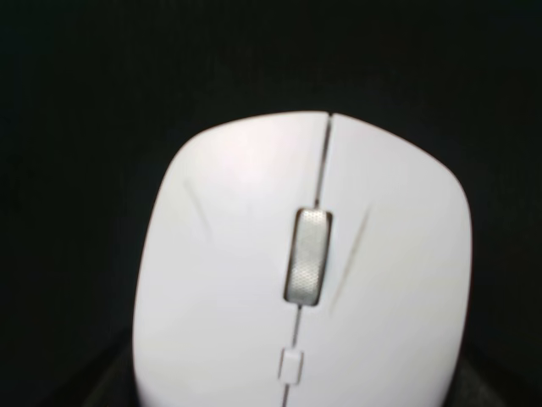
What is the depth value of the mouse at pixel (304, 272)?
Its depth is about 0.082 metres.
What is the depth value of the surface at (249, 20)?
Its depth is about 0.110 metres.
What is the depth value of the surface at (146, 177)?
Its depth is about 0.121 metres.
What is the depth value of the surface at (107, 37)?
Its depth is about 0.112 metres.
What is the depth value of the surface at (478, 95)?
Its depth is about 0.114 metres.
